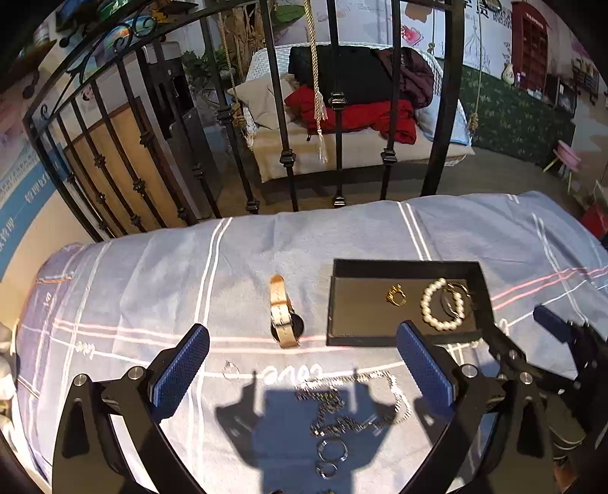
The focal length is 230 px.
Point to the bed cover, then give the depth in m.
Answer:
(152, 274), 0.319 m

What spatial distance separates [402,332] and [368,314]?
168 millimetres

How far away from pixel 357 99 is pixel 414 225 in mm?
825

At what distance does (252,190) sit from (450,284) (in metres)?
1.173

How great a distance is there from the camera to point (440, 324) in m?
0.235

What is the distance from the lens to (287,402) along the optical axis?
21.2cm

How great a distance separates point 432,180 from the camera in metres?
0.480

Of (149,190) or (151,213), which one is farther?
(151,213)

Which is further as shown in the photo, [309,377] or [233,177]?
[233,177]

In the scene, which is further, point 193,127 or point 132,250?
point 193,127

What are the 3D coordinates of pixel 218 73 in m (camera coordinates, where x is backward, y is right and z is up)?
(-0.322, -0.163, 0.352)

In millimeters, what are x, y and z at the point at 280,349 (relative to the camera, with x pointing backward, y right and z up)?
(-249, -26, -105)

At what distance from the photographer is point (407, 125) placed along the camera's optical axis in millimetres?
824

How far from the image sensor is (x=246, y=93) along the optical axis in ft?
2.903

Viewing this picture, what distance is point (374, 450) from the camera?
6.54 inches

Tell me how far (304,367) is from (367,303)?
10.8 cm

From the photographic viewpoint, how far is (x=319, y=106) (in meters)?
0.394

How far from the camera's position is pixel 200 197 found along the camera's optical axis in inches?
42.98
